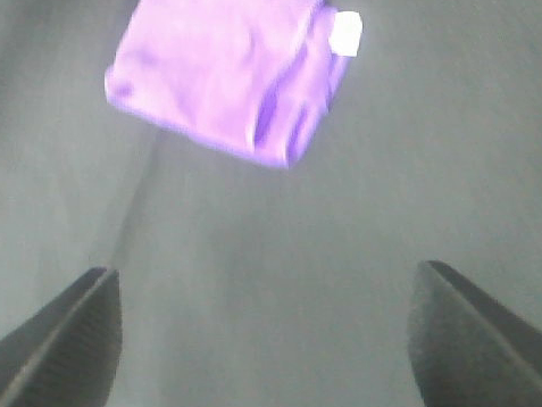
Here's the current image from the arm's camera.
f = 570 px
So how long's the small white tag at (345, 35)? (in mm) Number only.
34
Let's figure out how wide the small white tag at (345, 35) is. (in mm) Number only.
22
